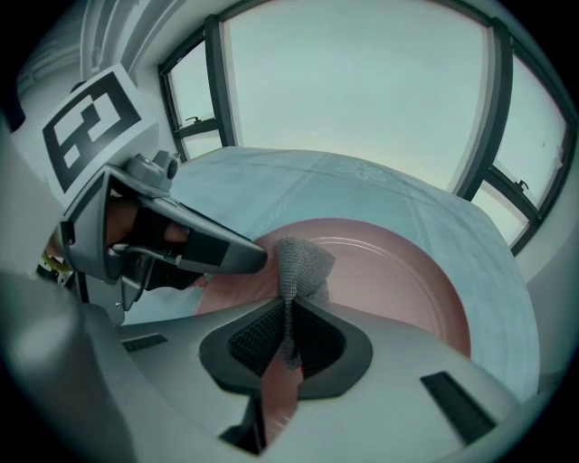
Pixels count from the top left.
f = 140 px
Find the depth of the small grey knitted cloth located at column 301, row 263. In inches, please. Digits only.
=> 4.6
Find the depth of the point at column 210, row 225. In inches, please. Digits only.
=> 3.3
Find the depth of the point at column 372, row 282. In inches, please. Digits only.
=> 5.1
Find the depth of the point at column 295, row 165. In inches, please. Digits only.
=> 14.9
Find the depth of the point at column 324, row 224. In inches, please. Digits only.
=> 6.3
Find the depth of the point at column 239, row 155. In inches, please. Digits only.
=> 19.3
